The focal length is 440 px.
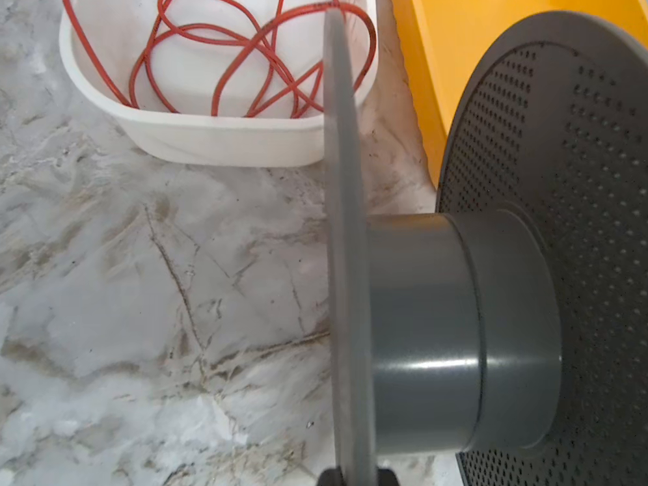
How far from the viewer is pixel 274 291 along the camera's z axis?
0.27 meters

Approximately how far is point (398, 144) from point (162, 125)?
151 millimetres

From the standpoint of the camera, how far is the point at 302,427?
0.24 metres

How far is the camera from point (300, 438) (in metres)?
0.24

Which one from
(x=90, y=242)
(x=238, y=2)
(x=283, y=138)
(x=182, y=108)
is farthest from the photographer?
(x=238, y=2)

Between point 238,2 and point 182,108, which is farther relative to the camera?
point 238,2

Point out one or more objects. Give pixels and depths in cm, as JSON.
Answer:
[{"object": "white tub", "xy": [220, 135], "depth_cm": 23.9}]

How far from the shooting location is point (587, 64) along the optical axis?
0.321 ft

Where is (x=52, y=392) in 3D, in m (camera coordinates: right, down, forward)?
(-0.140, 0.073, 0.242)

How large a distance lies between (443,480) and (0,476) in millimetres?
224

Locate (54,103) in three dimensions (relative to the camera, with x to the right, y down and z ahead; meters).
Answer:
(-0.167, -0.082, 0.295)

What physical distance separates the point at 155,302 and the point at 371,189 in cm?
14.6

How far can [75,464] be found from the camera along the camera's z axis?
0.761ft

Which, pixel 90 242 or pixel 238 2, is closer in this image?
pixel 90 242

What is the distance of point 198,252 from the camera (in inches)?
10.65

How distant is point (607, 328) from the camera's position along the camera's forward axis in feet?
0.30

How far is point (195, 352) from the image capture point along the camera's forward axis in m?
0.25

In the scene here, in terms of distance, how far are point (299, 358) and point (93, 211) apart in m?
0.15
